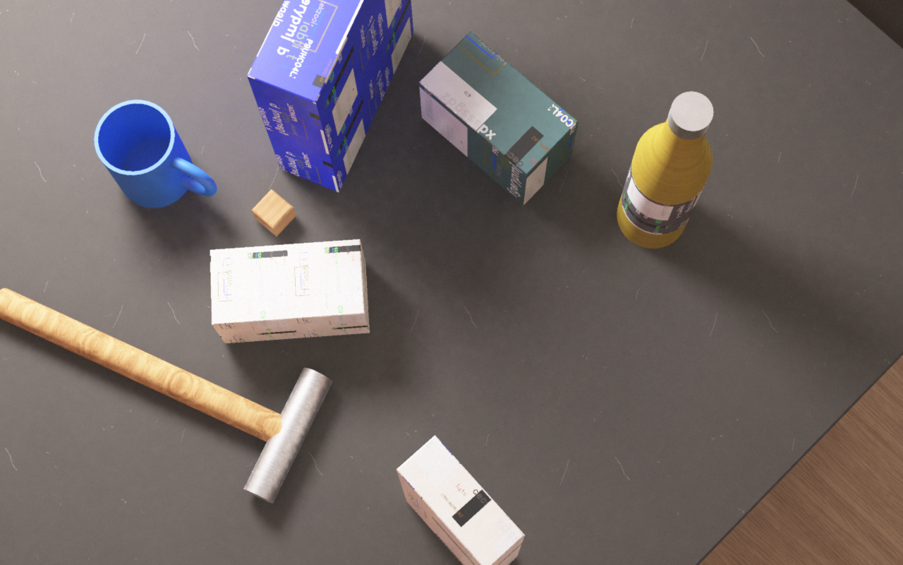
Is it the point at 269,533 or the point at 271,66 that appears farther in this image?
the point at 269,533

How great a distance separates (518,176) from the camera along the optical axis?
3.881 feet

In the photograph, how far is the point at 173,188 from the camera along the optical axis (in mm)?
1217

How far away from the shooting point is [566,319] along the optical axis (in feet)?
3.965

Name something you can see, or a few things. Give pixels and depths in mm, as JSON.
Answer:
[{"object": "box", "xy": [326, 80], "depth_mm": 1057}]

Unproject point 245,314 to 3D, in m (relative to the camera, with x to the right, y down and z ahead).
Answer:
(-0.165, 0.026, 1.146)

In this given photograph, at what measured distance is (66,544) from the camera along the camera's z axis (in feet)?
3.812

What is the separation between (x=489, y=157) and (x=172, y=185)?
0.269 meters

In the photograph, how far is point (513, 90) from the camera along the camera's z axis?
3.878 feet

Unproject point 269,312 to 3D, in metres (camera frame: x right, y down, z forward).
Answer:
(-0.145, 0.024, 1.146)

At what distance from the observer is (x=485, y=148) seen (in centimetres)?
119.1

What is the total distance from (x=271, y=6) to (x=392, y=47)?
0.138 metres

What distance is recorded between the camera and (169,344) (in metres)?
1.206

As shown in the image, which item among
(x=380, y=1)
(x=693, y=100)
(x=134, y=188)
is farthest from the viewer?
(x=134, y=188)

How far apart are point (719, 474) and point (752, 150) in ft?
0.936

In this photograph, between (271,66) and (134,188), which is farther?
(134,188)

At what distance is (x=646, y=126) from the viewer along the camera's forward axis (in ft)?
4.119

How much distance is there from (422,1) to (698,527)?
1.712ft
